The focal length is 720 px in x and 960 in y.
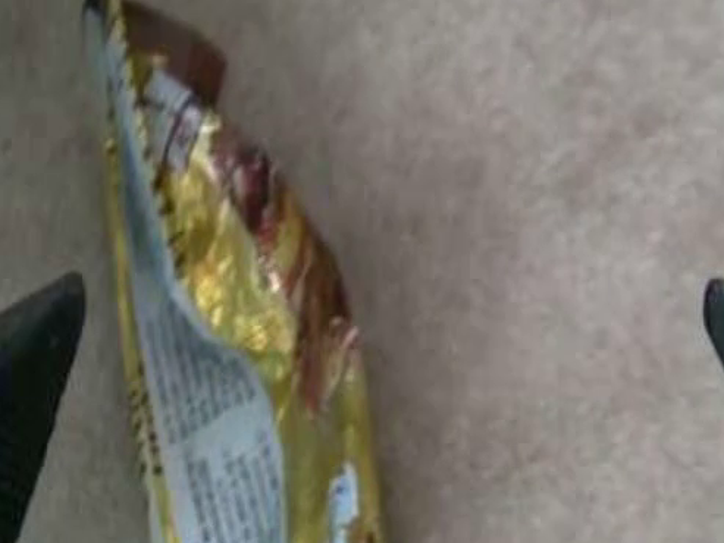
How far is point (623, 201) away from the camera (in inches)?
7.99

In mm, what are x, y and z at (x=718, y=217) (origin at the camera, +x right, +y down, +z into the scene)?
(97, -11, 198)

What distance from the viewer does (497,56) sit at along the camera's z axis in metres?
0.225

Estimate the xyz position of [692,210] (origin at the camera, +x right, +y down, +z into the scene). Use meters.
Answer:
(0.091, -0.013, 0.200)

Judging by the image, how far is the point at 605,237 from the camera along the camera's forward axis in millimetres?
201

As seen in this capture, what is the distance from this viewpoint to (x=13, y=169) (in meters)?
0.224

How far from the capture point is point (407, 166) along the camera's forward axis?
21.8cm

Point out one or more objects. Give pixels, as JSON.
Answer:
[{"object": "gold snack wrapper", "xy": [248, 429]}]

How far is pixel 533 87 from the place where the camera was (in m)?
0.219

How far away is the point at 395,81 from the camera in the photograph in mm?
226

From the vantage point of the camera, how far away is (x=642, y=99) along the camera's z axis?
0.699 ft
